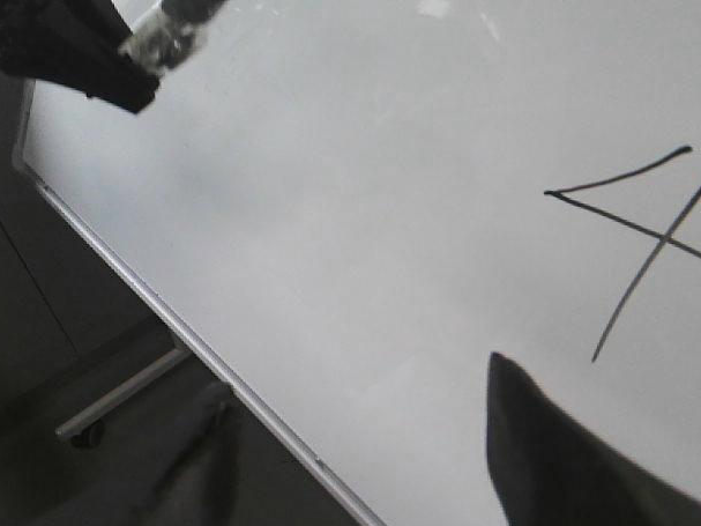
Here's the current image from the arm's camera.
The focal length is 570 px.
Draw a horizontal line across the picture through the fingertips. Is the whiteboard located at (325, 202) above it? Yes.
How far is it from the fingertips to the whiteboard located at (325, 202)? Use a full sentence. From the end effector fingertips to the whiteboard located at (325, 202) it is 0.333 m.
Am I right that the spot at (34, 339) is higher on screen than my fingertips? Yes.
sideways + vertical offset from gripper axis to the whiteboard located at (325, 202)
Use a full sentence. The alignment correction needed for the whiteboard located at (325, 202) in the tool frame is 0.029 m to the left and 0.039 m down.
